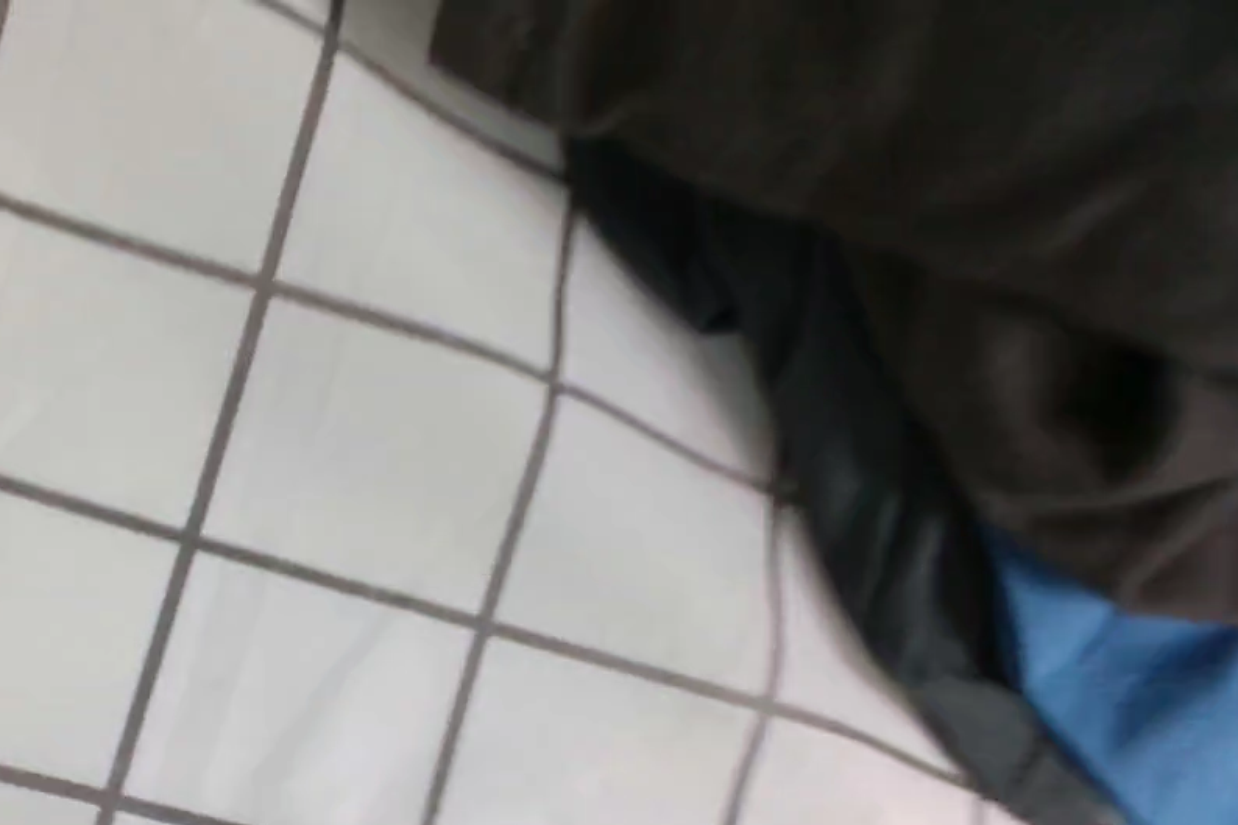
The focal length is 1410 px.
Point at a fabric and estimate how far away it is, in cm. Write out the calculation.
Position in the image: (749, 275)
Edges: (678, 181), (1095, 821)
Apparent span = sqrt((1095 - 678)^2 + (821 - 181)^2) = 764 px
True span ≈ 12.7 cm
Distance from the camera = focal length * true span / apparent span = 1410 * 12.7 / 764 = 23.4 cm
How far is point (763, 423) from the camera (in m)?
0.232
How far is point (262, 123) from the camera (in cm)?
21.1
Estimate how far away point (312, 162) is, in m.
0.213
